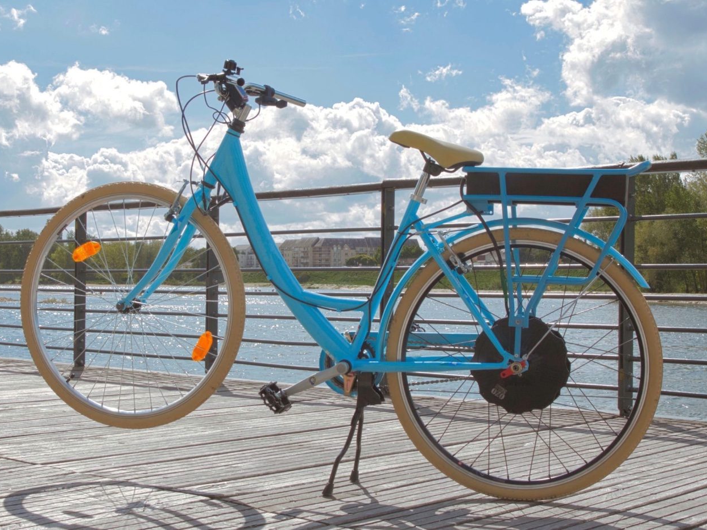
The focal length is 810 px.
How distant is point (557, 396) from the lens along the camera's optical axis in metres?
1.86

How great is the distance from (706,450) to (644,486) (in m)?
0.57

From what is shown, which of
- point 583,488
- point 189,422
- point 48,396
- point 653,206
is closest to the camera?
point 583,488

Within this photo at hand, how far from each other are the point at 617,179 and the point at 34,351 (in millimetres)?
1665

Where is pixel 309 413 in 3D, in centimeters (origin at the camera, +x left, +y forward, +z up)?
(17, 320, -59)

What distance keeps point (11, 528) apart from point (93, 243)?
909 mm

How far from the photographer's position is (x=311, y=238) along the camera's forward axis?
161 inches

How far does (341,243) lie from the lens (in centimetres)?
378

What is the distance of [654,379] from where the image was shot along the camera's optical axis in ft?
5.85

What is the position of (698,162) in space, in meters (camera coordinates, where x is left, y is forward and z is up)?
(-1.24, 2.94, 0.37)

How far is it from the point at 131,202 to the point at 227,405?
4.02ft

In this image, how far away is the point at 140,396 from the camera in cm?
374

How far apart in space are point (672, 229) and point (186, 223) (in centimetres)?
2434

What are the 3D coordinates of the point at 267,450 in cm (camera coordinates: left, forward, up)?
(26, 250, -57)

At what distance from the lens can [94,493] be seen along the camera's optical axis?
6.63 ft

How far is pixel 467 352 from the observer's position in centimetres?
198

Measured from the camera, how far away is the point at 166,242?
2234 millimetres

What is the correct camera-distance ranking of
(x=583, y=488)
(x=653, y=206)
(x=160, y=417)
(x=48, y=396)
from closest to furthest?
(x=583, y=488) → (x=160, y=417) → (x=48, y=396) → (x=653, y=206)

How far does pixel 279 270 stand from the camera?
2104mm

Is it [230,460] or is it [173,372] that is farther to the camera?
[173,372]

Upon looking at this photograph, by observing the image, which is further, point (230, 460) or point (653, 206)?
point (653, 206)

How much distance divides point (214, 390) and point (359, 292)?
46 cm

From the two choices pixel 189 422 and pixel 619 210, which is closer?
pixel 619 210
